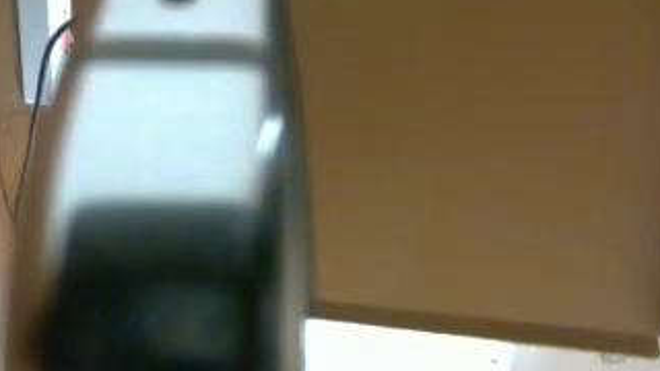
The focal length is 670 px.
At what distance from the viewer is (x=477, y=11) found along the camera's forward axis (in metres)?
0.860

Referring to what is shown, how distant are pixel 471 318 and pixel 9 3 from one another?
2.623 ft

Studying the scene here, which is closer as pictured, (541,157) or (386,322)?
(541,157)

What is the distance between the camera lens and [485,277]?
101.8 cm

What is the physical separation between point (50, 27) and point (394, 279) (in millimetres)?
675

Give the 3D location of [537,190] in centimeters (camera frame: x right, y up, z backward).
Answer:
(27.4, -0.5, -95.9)

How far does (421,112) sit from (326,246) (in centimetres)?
24.1

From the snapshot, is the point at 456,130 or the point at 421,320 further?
the point at 421,320

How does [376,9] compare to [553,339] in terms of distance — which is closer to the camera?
[376,9]

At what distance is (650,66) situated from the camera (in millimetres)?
889

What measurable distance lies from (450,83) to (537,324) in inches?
15.29

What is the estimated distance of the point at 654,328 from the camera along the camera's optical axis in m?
1.040

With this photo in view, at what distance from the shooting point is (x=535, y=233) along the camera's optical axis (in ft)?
3.238

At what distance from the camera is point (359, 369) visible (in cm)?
273.4

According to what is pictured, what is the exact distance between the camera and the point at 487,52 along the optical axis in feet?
2.889

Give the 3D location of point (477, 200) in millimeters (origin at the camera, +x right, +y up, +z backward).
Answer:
(198, -19, -968)

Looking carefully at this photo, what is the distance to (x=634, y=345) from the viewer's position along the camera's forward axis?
105.0cm

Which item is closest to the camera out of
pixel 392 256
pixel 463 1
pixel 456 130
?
pixel 463 1

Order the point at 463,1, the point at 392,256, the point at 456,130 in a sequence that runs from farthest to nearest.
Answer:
1. the point at 392,256
2. the point at 456,130
3. the point at 463,1

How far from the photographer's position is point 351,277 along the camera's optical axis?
1.022m

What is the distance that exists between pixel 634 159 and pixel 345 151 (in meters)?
0.373

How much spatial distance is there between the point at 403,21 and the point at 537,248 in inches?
14.81

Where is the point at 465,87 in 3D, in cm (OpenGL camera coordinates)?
(17.2, 12.9, -90.0)
